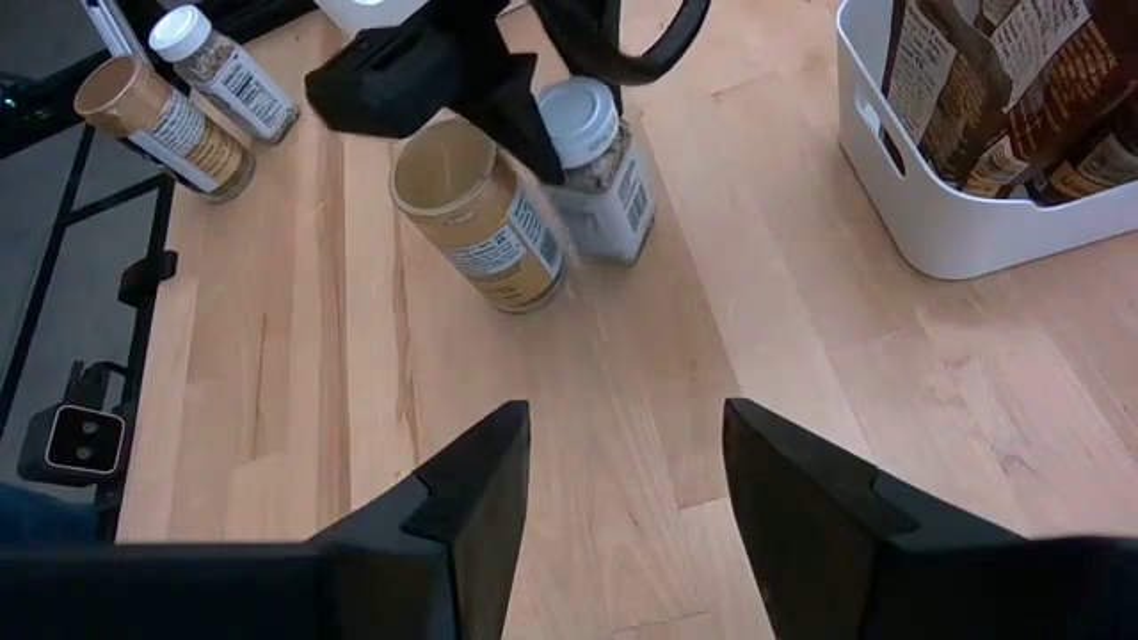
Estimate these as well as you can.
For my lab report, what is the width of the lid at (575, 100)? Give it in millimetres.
32 mm.
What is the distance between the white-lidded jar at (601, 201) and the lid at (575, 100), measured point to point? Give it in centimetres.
4.9 cm.
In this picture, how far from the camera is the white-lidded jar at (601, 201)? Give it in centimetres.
28.6 cm.
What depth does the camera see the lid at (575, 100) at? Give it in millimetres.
267 mm.
